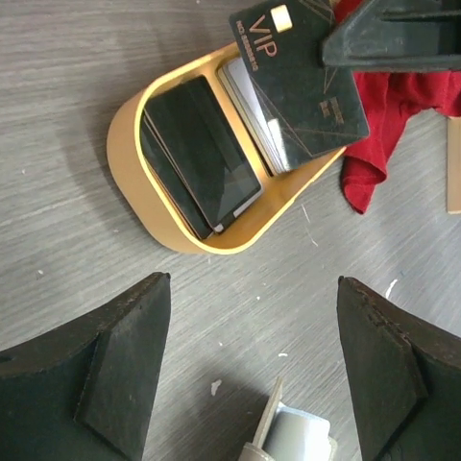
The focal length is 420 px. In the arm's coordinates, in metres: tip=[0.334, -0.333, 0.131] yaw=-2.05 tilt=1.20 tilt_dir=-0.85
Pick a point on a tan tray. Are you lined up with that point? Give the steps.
Tan tray: pixel (138, 184)
Spot straight below the gripper: (116, 291)
Error right in the picture ≈ -0.007 m (measured parallel to the ground, though from here the point appears right of the landing spot)
Error up in the picture ≈ 0.053 m
Picture right, in the arm's axes = (cos(yaw), sin(yaw)) = (cos(-2.05), sin(-2.05)) = (-0.461, -0.887)
Picture up, in the arm's axes = (-sin(yaw), cos(yaw)) = (0.887, -0.461)
Move = error right × picture right + error up × picture up = -0.007 × (-0.461, -0.887) + 0.053 × (0.887, -0.461) = (0.050, -0.018) m
Goal = tip + move = (0.334, -0.333) + (0.050, -0.018) = (0.384, -0.351) m
Distance to move = √(0.050² + (-0.018)²) = 0.053 m
Lined up (within 0.02 m)? 0.053 ≥ 0.02, so no
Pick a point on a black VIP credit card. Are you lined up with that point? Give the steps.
Black VIP credit card: pixel (305, 90)
Spot straight below the gripper: (116, 291)
Error right in the picture ≈ 0.055 m
Error up in the picture ≈ 0.104 m
Picture right, in the arm's axes = (cos(yaw), sin(yaw)) = (cos(-2.05), sin(-2.05)) = (-0.461, -0.887)
Picture up, in the arm's axes = (-sin(yaw), cos(yaw)) = (0.887, -0.461)
Move = error right × picture right + error up × picture up = 0.055 × (-0.461, -0.887) + 0.104 × (0.887, -0.461) = (0.067, -0.097) m
Goal = tip + move = (0.334, -0.333) + (0.067, -0.097) = (0.401, -0.430) m
Distance to move = √(0.067² + (-0.097)²) = 0.118 m
Lined up (within 0.02 m)? 0.118 ≥ 0.02, so no
